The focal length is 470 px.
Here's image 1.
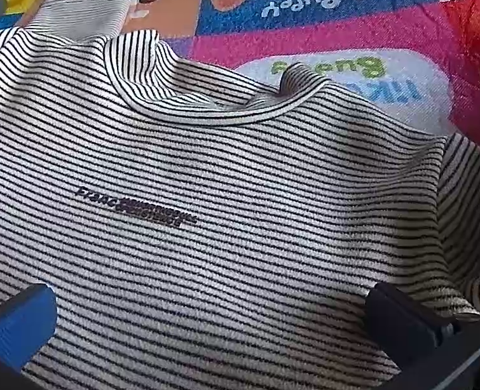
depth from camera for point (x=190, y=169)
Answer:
Approx. 204mm.
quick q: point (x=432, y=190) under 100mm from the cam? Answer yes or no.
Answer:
No.
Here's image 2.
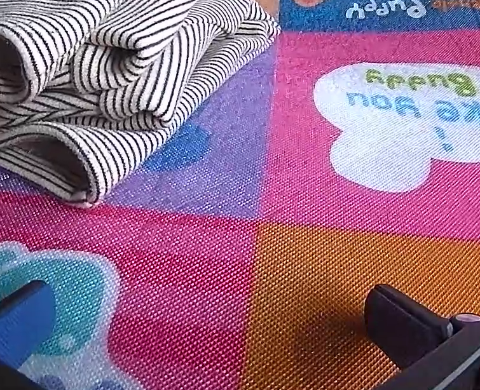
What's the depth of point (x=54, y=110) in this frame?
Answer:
Approx. 181mm.
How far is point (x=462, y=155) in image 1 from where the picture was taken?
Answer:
Approx. 190mm.
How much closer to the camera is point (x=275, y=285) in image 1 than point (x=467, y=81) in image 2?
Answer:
118mm.
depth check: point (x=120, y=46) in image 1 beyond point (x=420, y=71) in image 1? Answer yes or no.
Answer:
No.
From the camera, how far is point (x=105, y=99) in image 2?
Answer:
Approx. 183mm.
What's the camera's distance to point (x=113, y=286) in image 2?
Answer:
Approx. 157mm.
